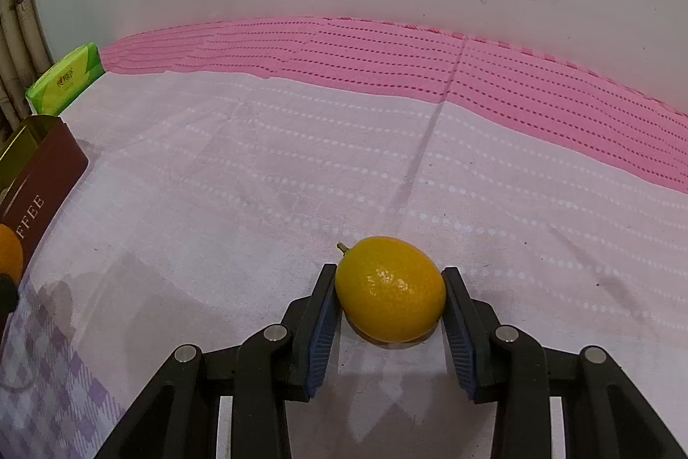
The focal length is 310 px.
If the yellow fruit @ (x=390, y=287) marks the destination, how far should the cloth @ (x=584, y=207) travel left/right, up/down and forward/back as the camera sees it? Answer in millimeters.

left 113 mm, down 22 mm and back 58 mm

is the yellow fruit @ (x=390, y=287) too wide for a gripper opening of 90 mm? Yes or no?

no

